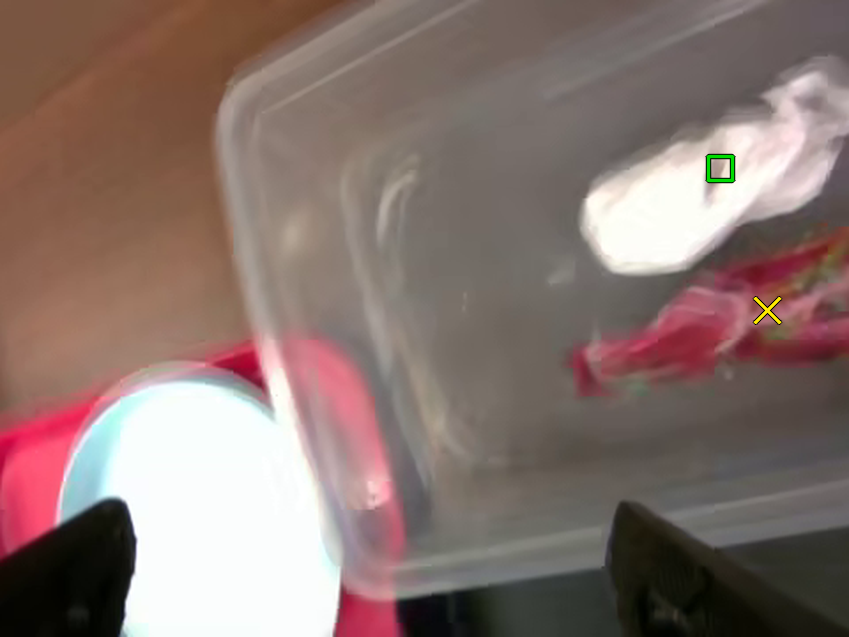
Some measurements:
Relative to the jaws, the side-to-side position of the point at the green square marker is 121 millimeters right.
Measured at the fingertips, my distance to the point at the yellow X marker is 197 millimeters.
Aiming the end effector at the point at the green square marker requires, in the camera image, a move up.
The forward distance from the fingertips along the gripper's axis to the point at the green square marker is 130 millimeters.
